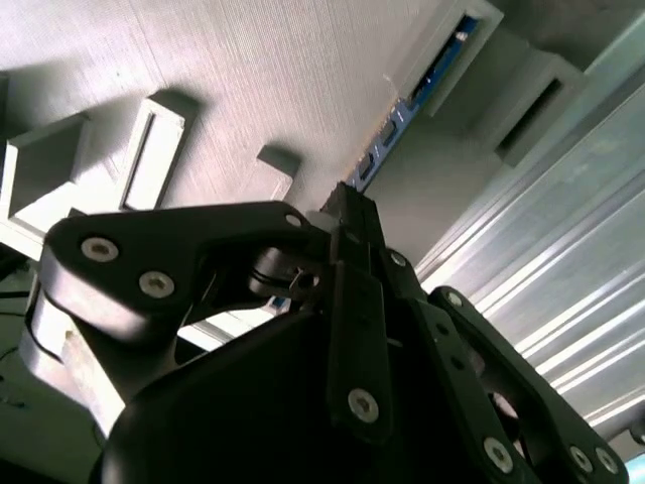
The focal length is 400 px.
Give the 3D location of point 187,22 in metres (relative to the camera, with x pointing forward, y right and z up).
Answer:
(0.145, -0.049, 0.079)

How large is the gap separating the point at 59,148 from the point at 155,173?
0.040 metres

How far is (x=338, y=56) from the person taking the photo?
14.8 centimetres

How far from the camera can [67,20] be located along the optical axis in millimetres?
148

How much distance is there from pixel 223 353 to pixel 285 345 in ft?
0.042

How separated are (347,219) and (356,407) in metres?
0.074

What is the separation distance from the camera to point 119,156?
0.175 meters

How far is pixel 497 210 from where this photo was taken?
0.180 meters

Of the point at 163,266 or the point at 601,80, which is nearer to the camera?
the point at 163,266

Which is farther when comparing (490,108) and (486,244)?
(486,244)

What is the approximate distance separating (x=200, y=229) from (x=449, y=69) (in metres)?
0.092

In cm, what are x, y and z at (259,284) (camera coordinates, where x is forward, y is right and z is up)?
(11.1, -1.7, -1.3)

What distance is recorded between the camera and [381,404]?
0.068 meters

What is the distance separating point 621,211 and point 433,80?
117 millimetres

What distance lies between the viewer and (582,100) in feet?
0.505

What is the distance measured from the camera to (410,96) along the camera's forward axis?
0.444ft

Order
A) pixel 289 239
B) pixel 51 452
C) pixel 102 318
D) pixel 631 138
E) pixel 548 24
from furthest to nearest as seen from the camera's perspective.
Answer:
pixel 51 452
pixel 631 138
pixel 548 24
pixel 289 239
pixel 102 318

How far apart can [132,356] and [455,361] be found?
0.065 m

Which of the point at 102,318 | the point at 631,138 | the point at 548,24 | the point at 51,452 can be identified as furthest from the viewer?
the point at 51,452

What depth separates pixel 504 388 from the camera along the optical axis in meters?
0.100

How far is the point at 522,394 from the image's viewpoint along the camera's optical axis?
0.316ft

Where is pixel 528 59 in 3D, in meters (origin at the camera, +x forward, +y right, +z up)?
(0.144, 0.075, 0.065)

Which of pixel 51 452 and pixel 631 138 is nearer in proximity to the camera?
pixel 631 138
